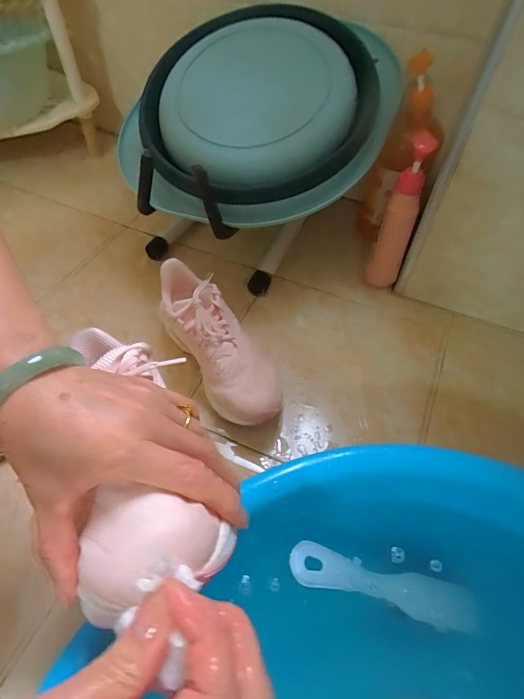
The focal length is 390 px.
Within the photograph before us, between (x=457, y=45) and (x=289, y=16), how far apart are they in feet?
0.81

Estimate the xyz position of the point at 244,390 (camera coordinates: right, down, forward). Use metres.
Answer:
(-0.021, 0.048, 0.465)

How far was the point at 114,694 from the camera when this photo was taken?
0.14 metres

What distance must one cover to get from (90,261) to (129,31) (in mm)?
461

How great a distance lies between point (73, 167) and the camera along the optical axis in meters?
0.88

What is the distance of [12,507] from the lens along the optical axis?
430 mm

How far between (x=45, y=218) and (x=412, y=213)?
0.65 metres

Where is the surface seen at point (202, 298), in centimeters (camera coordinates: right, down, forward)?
(-7.5, -6.4, 49.0)

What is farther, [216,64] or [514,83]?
[216,64]

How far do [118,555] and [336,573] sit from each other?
0.18 meters

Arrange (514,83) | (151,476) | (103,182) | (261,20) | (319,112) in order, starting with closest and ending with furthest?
(151,476)
(514,83)
(319,112)
(261,20)
(103,182)

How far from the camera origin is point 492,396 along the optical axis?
1.808 ft

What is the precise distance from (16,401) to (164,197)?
17.05 inches

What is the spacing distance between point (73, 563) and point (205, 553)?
2.96 inches

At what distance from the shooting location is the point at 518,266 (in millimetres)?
540

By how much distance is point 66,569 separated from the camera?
0.21 m

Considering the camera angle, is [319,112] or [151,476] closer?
[151,476]

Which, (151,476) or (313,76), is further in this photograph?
(313,76)

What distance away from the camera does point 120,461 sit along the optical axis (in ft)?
0.66

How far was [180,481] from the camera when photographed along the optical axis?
0.21 meters

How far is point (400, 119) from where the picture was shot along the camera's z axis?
61.0 cm

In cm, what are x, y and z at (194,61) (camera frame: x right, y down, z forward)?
(-9.8, -41.7, 56.9)

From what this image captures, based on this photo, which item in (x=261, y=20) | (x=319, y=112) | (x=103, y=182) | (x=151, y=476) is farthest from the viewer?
(x=103, y=182)
